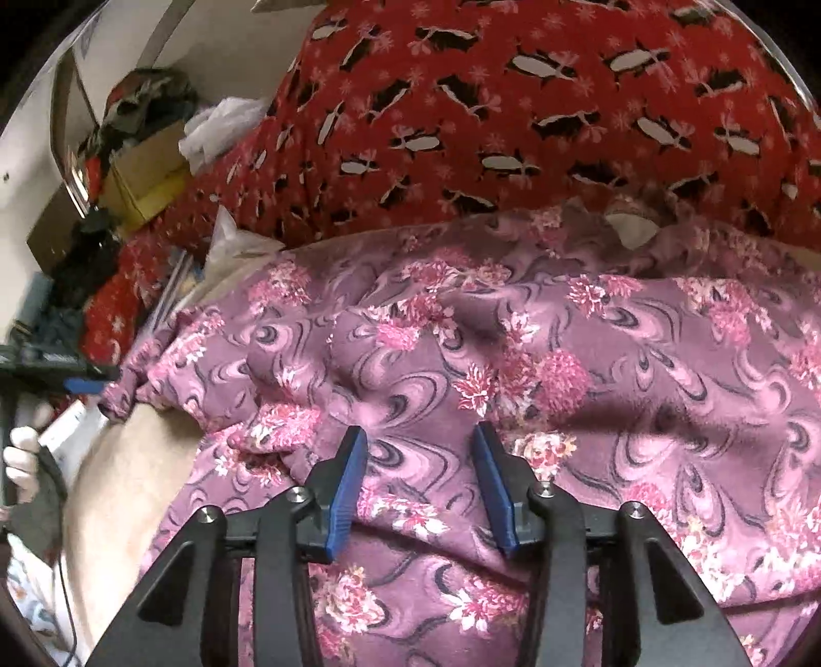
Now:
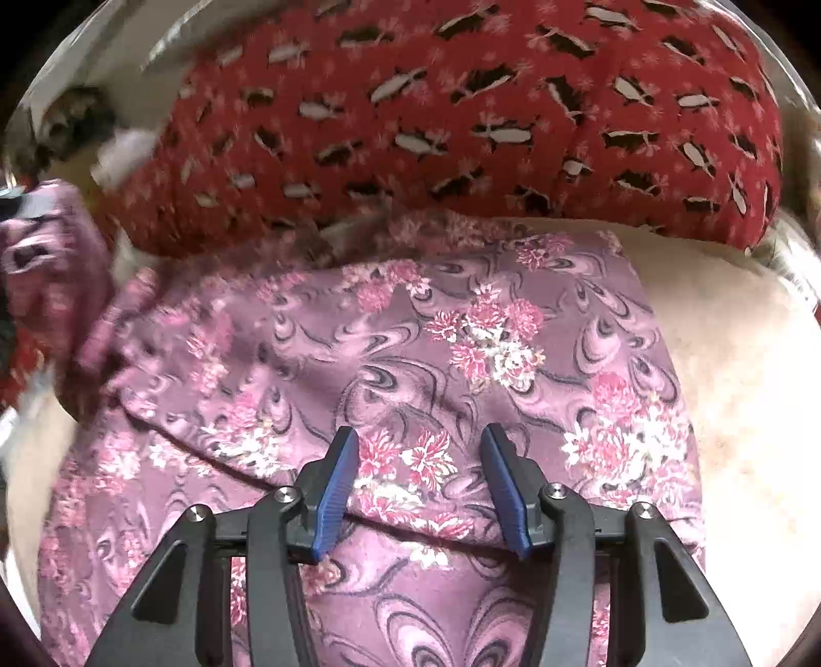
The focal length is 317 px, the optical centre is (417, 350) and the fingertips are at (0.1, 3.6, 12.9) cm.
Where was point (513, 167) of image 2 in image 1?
[743, 179]
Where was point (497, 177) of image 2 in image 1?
[728, 186]
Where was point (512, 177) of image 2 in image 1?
[740, 189]
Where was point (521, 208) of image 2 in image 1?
[742, 222]
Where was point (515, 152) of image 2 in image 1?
[746, 163]
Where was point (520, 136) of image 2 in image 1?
[751, 148]
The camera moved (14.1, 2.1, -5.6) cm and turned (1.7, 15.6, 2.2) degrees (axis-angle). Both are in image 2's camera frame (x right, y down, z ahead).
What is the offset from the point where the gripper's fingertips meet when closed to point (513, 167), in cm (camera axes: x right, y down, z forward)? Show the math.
In image 1: (743, 179)
Lens distortion: too large to triangulate
Depth by eye ~ 25.2 cm
Right of the camera ~ 9.1 cm
Down from the camera ~ -17.3 cm
From the fingertips = (right, down, depth) - fingertips = (9.1, -17.3, 25.2) - (0.1, 3.6, 12.9) = (9.0, -20.9, 12.3) cm
Would closing now pinch that exact spot? no
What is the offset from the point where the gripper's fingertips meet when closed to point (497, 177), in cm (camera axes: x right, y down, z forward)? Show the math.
In image 1: (728, 186)
Lens distortion: too large to triangulate
Depth by eye ~ 26.4 cm
Right of the camera ~ 7.7 cm
Down from the camera ~ -16.6 cm
From the fingertips = (right, down, depth) - fingertips = (7.7, -16.6, 26.4) - (0.1, 3.6, 12.9) = (7.6, -20.2, 13.5) cm
Would closing now pinch that exact spot? no
